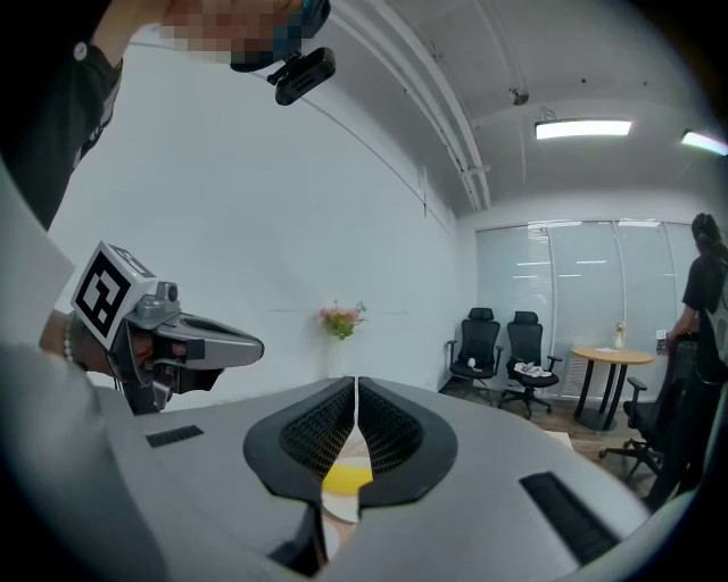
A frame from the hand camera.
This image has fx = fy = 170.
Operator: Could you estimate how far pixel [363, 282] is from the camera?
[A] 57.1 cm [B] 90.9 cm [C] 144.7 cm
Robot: B
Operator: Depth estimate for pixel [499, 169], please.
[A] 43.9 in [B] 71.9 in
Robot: B
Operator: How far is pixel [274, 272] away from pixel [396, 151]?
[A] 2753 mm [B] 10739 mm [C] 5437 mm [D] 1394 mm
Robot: D
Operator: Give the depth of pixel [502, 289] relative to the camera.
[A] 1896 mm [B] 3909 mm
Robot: A
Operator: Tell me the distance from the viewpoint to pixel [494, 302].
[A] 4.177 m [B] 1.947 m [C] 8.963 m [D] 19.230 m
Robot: B
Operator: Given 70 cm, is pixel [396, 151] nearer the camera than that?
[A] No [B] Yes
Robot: A
